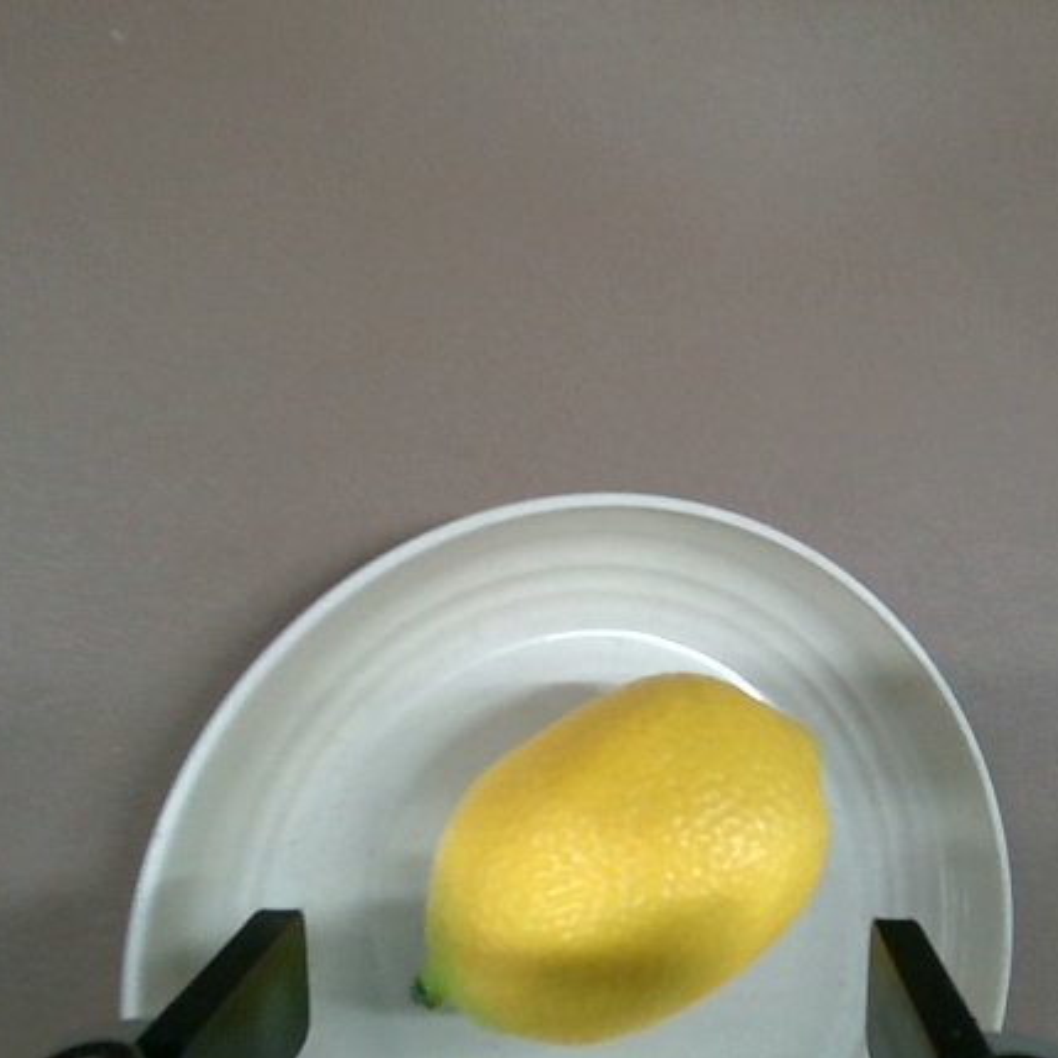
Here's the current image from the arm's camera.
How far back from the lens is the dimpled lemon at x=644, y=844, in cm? It's about 16.7 cm away.
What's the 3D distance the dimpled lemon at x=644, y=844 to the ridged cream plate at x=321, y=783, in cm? ~7.5 cm
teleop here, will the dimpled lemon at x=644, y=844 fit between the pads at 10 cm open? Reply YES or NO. YES
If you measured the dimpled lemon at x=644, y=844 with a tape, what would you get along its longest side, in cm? Maybe 9.2 cm.
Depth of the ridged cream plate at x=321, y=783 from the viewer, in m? Somewhere near 0.199 m.
